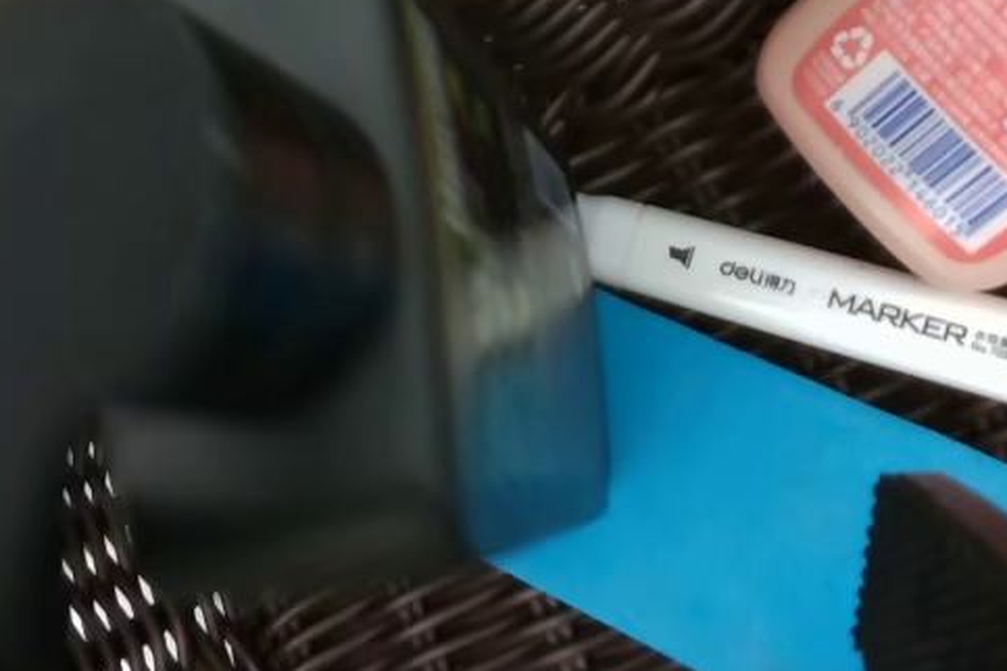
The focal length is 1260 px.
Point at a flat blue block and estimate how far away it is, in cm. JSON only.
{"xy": [747, 509], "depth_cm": 20.5}
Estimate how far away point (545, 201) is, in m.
0.19
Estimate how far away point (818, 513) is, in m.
0.20
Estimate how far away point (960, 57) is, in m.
0.18
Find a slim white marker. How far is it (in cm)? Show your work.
Position in the image: (830, 309)
Edge pixels: (819, 347), (843, 257)
Span in pixels = sqrt((843 - 819)^2 + (347 - 257)^2) = 93 px
Actual span ≈ 1.5 cm
Distance = focal length * actual span / span in pixels = 1260 * 1.5 / 93 = 20.3 cm
